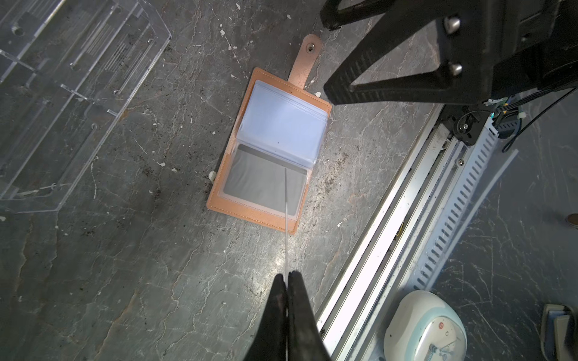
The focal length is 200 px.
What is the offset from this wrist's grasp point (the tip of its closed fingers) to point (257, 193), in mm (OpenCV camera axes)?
(-35, -28, 133)

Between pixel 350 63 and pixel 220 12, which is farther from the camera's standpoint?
pixel 220 12

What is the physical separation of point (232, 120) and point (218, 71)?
54mm

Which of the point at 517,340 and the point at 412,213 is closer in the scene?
the point at 412,213

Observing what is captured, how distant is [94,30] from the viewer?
0.202 metres

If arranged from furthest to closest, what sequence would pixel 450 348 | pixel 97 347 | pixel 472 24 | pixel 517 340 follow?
pixel 517 340 > pixel 450 348 > pixel 97 347 > pixel 472 24

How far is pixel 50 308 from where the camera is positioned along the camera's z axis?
0.607ft

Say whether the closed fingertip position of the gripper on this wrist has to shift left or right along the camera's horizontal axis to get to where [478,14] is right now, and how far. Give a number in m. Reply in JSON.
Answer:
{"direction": "right", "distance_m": 0.076}

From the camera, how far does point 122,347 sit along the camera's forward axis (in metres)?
0.198

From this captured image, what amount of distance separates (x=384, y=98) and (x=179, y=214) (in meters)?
0.214

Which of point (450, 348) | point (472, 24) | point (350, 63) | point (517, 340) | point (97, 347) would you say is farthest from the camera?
point (517, 340)

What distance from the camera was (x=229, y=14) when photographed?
236mm

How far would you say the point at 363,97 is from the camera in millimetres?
123

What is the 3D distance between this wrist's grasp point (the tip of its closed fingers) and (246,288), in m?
0.159

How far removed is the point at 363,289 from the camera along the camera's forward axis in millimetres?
265

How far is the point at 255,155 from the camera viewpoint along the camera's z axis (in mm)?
229

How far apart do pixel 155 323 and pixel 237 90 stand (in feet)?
0.808

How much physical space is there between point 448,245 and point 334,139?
22.9 centimetres

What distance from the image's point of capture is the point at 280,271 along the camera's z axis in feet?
0.781

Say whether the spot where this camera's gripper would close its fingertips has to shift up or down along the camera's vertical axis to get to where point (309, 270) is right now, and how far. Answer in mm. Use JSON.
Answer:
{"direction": "down", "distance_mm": 62}

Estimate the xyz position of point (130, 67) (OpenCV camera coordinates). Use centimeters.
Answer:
(-16.3, -9.9, 20.8)

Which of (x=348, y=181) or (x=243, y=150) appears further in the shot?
(x=348, y=181)

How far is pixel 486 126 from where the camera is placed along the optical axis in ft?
1.092

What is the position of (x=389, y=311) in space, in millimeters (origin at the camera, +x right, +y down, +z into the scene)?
(134, 175, 269)

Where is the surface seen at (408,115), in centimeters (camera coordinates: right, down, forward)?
(17.6, -7.7, 29.6)

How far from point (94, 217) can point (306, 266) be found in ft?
0.744

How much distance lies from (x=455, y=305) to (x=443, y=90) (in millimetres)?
337
